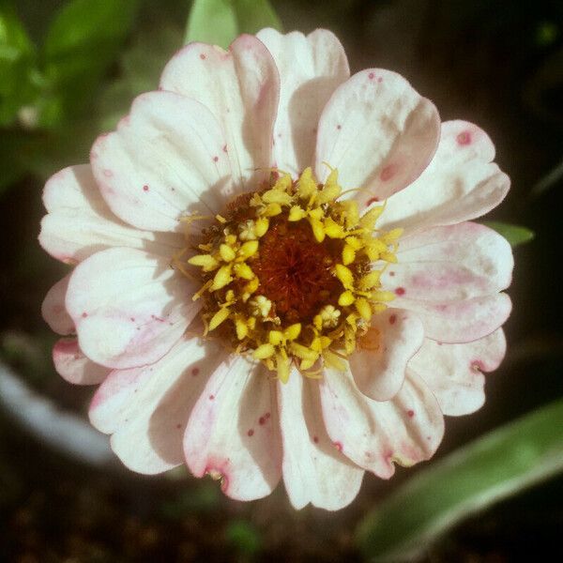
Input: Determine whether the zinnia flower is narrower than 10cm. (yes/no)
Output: yes
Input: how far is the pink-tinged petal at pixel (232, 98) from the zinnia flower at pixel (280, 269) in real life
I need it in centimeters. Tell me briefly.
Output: About 2.2cm, straight-line.
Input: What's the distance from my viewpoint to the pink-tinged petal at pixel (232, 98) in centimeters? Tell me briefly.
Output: Depth: 14.8cm.
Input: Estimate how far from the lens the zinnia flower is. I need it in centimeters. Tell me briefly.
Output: Close to 15.1cm.
